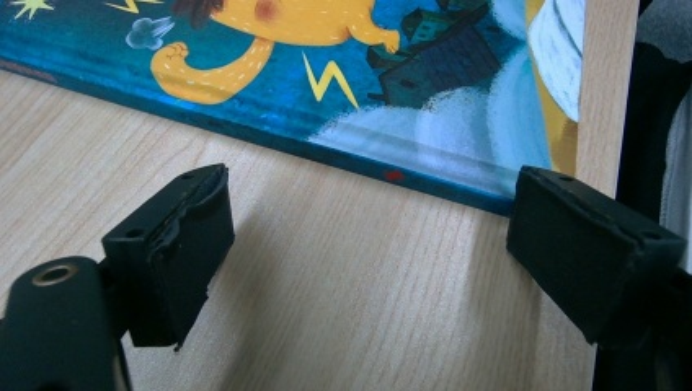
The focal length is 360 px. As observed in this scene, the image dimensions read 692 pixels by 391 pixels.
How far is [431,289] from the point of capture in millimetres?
119

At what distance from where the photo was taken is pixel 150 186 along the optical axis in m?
0.136

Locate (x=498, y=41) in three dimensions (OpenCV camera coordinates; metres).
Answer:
(0.068, -0.069, 0.157)

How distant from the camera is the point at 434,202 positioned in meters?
0.133

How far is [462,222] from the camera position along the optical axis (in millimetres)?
129

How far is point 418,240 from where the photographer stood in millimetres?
127

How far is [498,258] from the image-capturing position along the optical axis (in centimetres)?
11.3

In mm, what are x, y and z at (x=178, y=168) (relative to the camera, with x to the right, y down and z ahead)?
(-66, -11, 139)

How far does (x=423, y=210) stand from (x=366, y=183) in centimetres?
2.4

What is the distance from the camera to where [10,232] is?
12.8 cm

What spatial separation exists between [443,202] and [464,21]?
89 millimetres

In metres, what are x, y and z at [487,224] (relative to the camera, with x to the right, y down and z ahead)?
(0.050, 0.010, 0.125)

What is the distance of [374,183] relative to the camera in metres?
0.136

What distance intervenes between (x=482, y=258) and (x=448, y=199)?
0.026 m

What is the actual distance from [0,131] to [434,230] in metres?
0.180

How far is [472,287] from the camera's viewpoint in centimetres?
11.9
